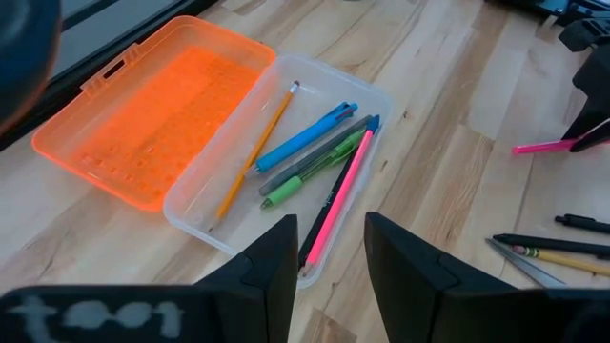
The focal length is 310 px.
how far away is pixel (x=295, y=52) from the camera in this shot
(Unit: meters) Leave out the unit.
0.388
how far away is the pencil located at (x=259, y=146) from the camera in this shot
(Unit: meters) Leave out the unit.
0.304
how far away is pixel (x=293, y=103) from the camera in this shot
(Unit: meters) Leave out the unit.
0.341
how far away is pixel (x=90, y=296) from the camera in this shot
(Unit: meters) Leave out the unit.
0.035
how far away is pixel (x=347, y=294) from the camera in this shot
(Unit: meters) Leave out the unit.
0.252
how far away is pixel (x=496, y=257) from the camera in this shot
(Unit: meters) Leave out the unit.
0.280
